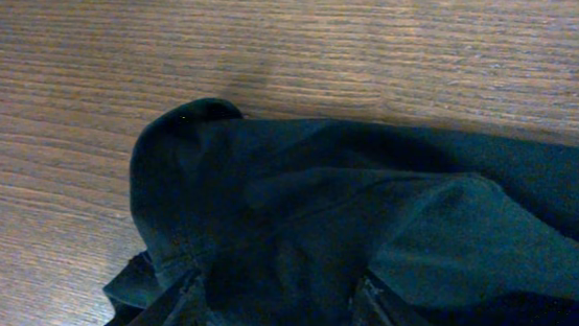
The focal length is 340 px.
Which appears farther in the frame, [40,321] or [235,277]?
[40,321]

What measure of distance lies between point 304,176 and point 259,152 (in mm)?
18

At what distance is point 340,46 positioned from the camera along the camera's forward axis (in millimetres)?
124

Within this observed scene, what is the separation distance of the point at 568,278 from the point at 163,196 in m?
0.126

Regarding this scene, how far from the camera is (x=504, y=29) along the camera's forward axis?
11.5cm

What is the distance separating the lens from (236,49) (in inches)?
5.13

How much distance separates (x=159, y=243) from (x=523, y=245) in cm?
11.1

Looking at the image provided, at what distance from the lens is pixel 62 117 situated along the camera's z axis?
0.142 meters

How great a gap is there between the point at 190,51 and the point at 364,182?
0.084 metres

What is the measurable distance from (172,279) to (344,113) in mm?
79

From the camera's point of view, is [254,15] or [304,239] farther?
[254,15]

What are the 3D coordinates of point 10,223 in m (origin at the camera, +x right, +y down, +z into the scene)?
(-0.121, 0.026, 0.143)

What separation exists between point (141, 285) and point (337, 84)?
0.326 feet

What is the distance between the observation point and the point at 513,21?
0.115 metres

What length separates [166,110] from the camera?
13.4cm

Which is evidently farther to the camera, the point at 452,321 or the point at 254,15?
the point at 254,15

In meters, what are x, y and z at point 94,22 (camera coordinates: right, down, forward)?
(-0.083, -0.060, 0.142)

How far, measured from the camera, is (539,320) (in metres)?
0.104

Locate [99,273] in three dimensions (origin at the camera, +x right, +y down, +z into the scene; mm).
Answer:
(-77, 45, 134)

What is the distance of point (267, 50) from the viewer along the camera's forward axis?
0.128m

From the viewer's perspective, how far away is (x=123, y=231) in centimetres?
13.4
